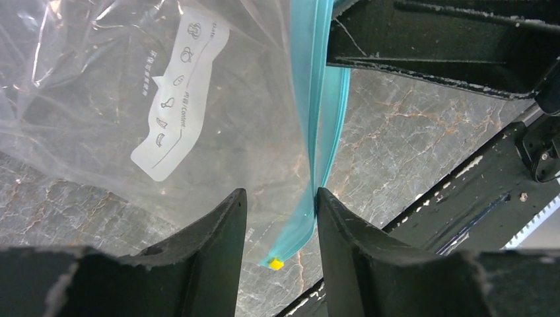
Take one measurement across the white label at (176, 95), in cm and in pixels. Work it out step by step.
Physical span ≈ 4.1 cm
Endpoints: (158, 90), (205, 103)
Apparent span = √((205 - 158)² + (103 - 90)²) = 49 px
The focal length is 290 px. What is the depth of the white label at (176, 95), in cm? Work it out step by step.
Distance = focal length × physical span / apparent span = 290 × 4.1 / 49 = 24.3 cm
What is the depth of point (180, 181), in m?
0.253
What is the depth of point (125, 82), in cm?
23.9
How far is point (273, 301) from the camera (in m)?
0.278
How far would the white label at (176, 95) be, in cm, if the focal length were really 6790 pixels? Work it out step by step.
Distance = focal length × physical span / apparent span = 6790 × 4.1 / 49 = 568.1 cm
